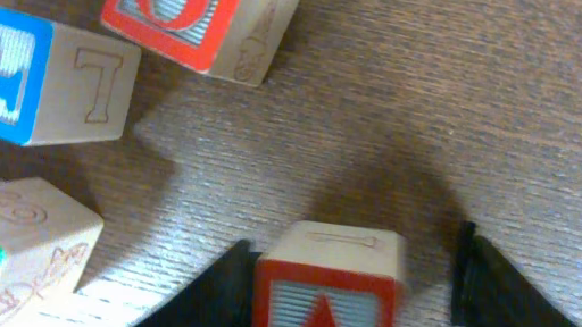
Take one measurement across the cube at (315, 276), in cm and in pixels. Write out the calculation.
Physical span ≈ 3.0 cm
Opposite edges: (256, 275), (403, 279)
Span in pixels = √((403 - 256)² + (279 - 275)²) = 147 px
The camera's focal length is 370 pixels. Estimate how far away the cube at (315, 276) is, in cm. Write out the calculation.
Distance = focal length × physical span / span in pixels = 370 × 3.0 / 147 = 7.6 cm
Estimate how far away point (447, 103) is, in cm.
10.1
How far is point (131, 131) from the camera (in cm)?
11.7
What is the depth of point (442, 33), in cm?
10.1
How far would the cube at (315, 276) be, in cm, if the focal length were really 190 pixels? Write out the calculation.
Distance = focal length × physical span / span in pixels = 190 × 3.0 / 147 = 3.9 cm
